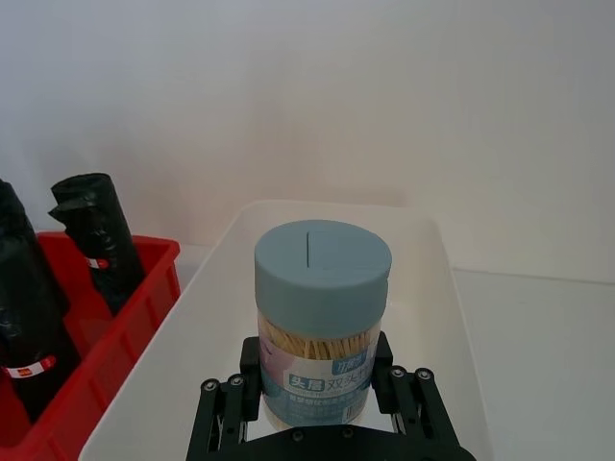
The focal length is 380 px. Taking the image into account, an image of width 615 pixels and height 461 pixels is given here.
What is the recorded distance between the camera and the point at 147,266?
1.357 feet

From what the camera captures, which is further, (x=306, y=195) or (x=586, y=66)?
(x=306, y=195)

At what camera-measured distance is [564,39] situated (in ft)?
1.067

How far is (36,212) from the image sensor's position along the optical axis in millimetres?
560

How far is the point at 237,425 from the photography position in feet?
0.389

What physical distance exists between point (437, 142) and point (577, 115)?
0.127 m

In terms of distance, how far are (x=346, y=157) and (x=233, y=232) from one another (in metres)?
0.158

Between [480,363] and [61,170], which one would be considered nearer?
[480,363]

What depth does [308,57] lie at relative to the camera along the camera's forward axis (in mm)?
373

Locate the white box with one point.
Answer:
(437, 252)

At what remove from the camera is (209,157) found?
45.8 centimetres

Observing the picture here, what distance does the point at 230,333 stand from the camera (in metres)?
0.362

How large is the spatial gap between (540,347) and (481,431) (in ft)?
0.748

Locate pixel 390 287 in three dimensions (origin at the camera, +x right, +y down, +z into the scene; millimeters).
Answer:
(93, 62, 414)

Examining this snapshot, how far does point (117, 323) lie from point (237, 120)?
0.798 feet

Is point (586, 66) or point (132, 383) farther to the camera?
point (586, 66)

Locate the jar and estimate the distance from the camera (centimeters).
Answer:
(324,318), 10.7 centimeters

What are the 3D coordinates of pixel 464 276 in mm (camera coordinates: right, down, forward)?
(197, 56, 468)

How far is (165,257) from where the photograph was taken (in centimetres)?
39.0
